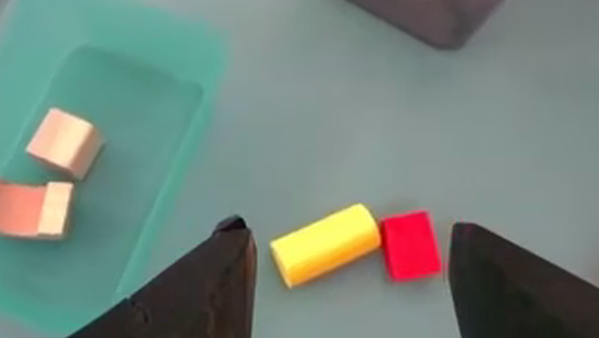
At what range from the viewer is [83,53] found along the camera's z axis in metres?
0.412

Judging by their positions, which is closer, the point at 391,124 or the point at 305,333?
the point at 305,333

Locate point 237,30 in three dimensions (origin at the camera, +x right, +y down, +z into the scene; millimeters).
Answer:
(-44, -97, 425)

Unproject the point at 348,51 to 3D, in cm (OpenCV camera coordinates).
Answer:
(3.4, -8.3, 42.5)

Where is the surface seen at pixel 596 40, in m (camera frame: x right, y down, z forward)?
(0.218, -0.095, 0.441)

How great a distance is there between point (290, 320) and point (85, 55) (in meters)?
0.223

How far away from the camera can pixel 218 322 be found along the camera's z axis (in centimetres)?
7.8

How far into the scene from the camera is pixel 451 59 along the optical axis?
16.89 inches

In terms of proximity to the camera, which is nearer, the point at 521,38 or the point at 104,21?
the point at 104,21

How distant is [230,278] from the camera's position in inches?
3.26

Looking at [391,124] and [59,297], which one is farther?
[391,124]

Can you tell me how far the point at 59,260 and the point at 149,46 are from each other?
0.145 metres

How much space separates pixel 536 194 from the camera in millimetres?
404

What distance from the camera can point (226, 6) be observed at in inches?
16.90

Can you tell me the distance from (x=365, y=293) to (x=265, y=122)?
12.8 centimetres

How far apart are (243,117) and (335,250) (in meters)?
0.111

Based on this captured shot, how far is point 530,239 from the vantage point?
395 millimetres

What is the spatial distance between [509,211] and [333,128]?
128 millimetres

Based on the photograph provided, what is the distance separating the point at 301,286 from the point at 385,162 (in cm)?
9.8

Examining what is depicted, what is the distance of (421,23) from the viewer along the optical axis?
0.412 m

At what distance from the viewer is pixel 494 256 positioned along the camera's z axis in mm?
90
